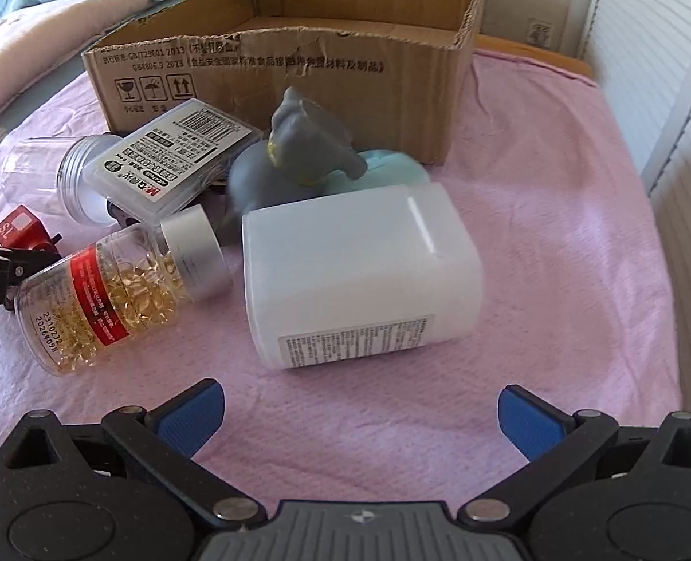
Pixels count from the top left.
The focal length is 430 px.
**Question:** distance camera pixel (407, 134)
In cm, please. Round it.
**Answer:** 22cm

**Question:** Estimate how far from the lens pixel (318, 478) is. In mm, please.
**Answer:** 139mm

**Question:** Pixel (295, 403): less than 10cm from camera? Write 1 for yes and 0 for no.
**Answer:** 0

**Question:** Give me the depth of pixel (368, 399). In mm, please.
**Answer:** 157mm

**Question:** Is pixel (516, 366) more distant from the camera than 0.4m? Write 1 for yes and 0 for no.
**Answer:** 0

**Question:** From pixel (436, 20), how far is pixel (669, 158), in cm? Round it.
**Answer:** 39cm

